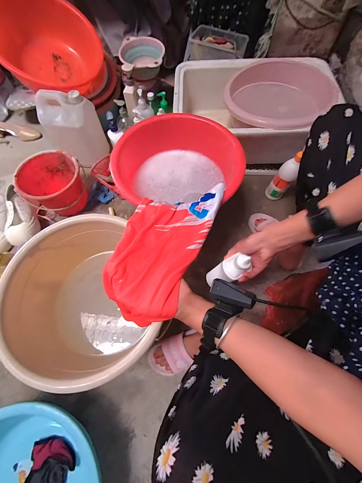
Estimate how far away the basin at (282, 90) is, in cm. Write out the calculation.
Endpoints: (224, 94), (341, 94)
Real span ≈ 44.7 cm
Apparent span = 341 - 224 = 117 px
Focal length ≈ 200 px
Distance = focal length · real span / apparent span = 200 · 44.7 / 117 = 76.4 cm
